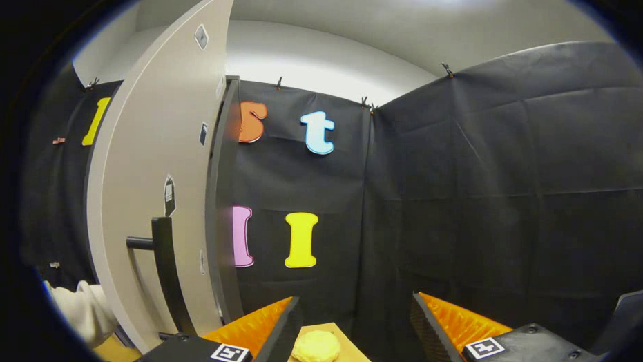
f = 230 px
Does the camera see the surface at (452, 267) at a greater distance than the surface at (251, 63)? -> No
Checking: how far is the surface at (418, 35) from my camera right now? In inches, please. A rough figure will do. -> 53 inches
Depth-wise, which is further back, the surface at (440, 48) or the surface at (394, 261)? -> The surface at (440, 48)
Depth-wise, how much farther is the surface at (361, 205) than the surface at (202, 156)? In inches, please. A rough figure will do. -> 31 inches
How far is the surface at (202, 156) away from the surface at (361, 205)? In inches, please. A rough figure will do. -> 36 inches
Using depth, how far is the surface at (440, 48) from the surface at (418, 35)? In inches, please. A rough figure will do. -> 10 inches
